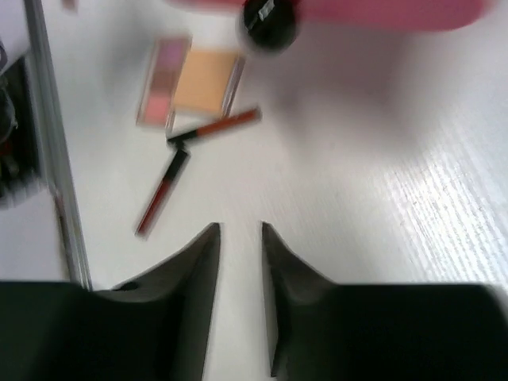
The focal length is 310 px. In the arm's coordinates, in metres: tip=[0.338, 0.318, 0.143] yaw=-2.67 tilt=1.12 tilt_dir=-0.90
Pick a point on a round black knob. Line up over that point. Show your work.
Round black knob: pixel (271, 21)
Going straight down, the gripper lands at: (303, 242)
Error right in the image ≈ 0.022 m (measured parallel to the ground, though from here the point appears left of the landing spot)
Error up in the image ≈ 0.096 m
Image right, in the arm's axes = (cos(yaw), sin(yaw)) = (cos(-2.67), sin(-2.67)) = (-0.891, -0.454)
Image up, in the arm's axes = (-sin(yaw), cos(yaw)) = (0.454, -0.891)
Move = error right × image right + error up × image up = 0.022 × (-0.891, -0.454) + 0.096 × (0.454, -0.891) = (0.024, -0.096) m
Target = tip + move = (0.338, 0.318) + (0.024, -0.096) = (0.362, 0.222) m
Length of the move = √(0.024² + (-0.096)²) = 0.099 m
Lined up to begin with (within 0.02 m)? 0.099 ≥ 0.02, so no
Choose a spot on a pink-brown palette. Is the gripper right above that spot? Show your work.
Pink-brown palette: pixel (170, 51)
Going straight down, the gripper lands at: (303, 242)
Error right in the image ≈ -0.142 m
Error up in the image ≈ 0.212 m
Image right, in the arm's axes = (cos(yaw), sin(yaw)) = (cos(-2.67), sin(-2.67)) = (-0.891, -0.454)
Image up, in the arm's axes = (-sin(yaw), cos(yaw)) = (0.454, -0.891)
Move = error right × image right + error up × image up = -0.142 × (-0.891, -0.454) + 0.212 × (0.454, -0.891) = (0.223, -0.124) m
Target = tip + move = (0.338, 0.318) + (0.223, -0.124) = (0.561, 0.194) m
Length of the move = √(0.223² + (-0.124)²) = 0.255 m
Lined up (within 0.02 m)? 0.255 ≥ 0.02, so no
